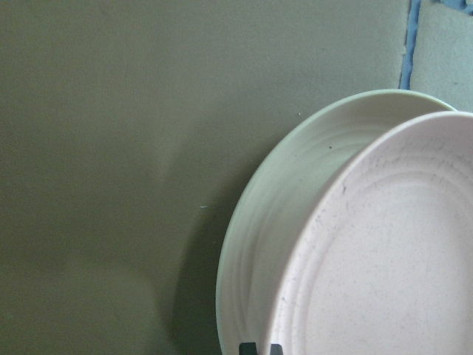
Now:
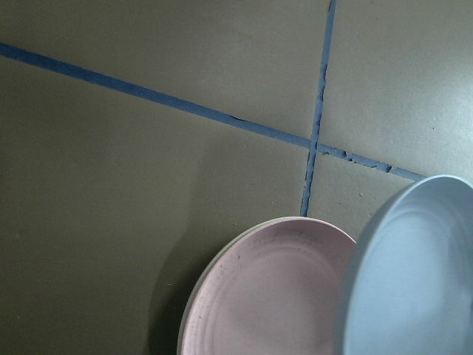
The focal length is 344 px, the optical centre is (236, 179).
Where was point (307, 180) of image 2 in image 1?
[408, 43]
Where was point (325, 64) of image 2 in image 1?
out of view
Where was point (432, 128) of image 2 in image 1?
out of view
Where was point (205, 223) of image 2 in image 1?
[252, 112]
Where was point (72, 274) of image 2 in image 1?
[46, 195]
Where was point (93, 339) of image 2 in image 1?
[93, 293]
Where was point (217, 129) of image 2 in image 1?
out of view
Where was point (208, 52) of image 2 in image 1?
out of view
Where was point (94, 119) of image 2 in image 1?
out of view
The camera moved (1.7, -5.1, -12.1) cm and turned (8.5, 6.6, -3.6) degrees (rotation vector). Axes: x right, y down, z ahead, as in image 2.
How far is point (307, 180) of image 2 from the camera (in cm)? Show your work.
Match in image 1: (408, 43)
Lens distortion: small
With the camera's turn undone = (408, 43) rotated by (-8.5, -6.6, 3.6) degrees = (361, 113)
Shift in y = 113 - 180 = -67 px
Pixels from centre = 113 - 179 = -66 px
Depth = (focal length * move down - pixels from centre * move ahead) / shift = (344 * (-5.1) - (-66) * (-12.1)) / (-67) = (-1754.4 - 798.6) / (-67) = -2553 / (-67) = 38.1 cm
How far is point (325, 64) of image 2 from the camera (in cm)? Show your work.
Match in image 1: out of view, so can't triangulate
Depth ≈ 40.1 cm
